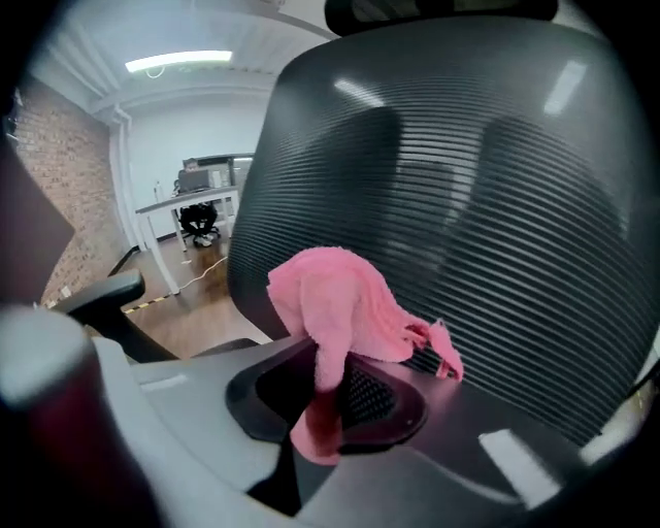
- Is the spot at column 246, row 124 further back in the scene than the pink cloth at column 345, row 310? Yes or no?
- yes
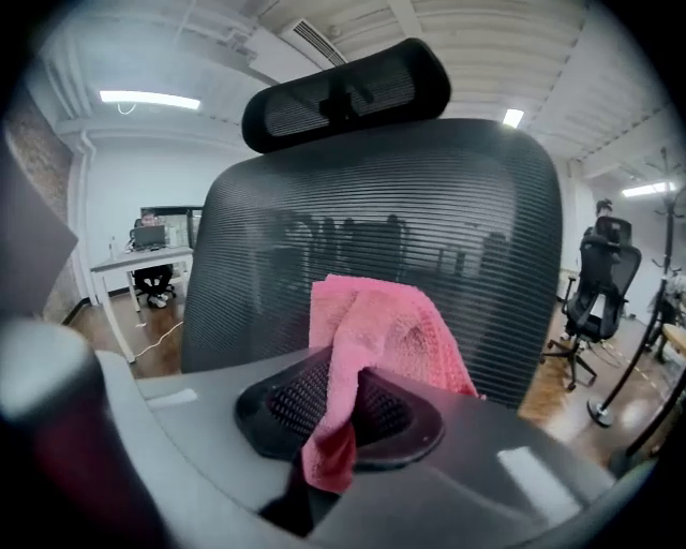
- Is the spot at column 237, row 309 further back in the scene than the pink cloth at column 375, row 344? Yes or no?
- yes
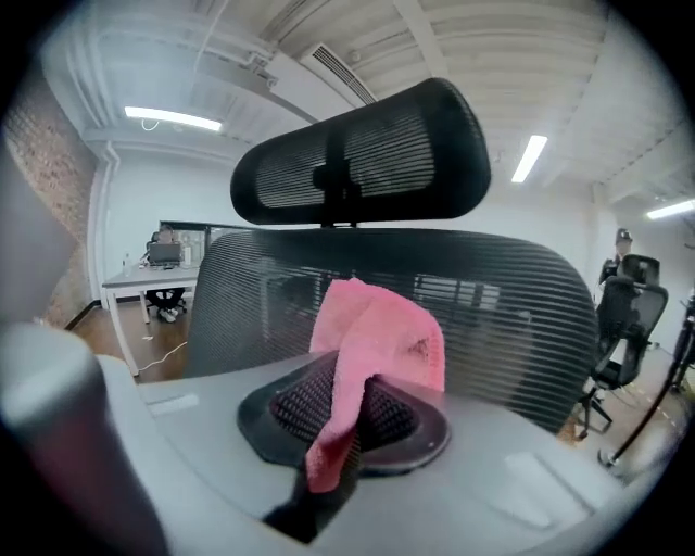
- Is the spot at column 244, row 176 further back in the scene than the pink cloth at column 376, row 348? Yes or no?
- yes
